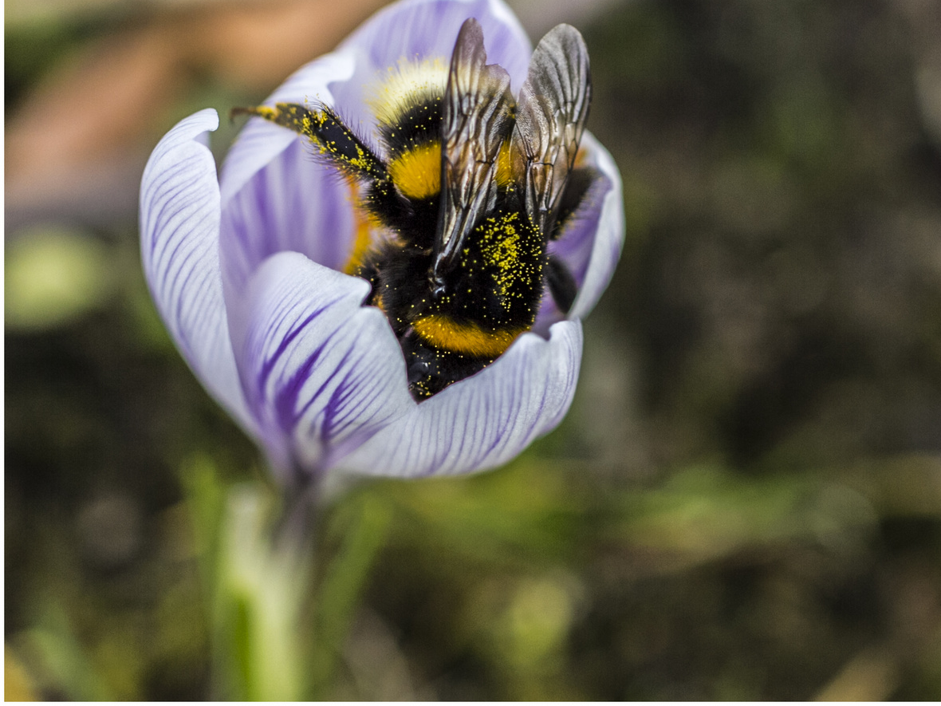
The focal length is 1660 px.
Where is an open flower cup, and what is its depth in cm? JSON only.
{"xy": [313, 309], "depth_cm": 10.1}
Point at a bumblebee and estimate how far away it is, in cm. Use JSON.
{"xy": [462, 195], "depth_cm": 9.4}
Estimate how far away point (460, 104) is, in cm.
9.4
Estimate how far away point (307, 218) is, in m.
0.115
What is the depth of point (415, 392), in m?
0.103
